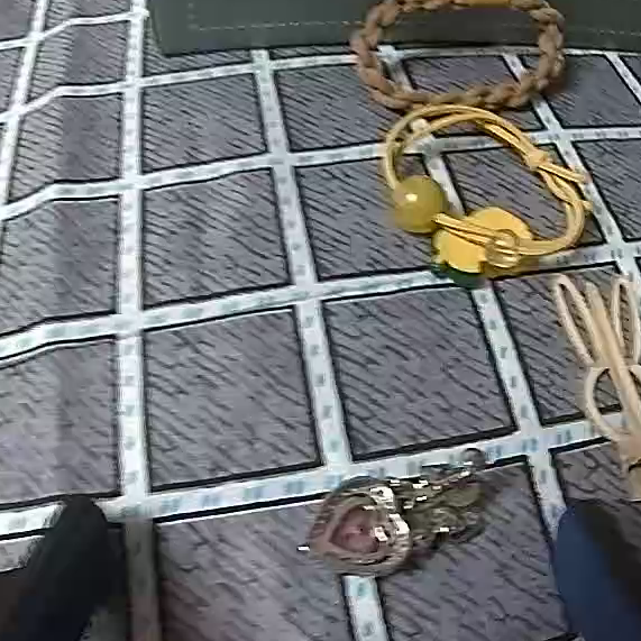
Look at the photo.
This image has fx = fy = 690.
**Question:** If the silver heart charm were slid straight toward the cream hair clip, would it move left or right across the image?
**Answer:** right

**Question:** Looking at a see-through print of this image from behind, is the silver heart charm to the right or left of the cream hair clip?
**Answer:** right

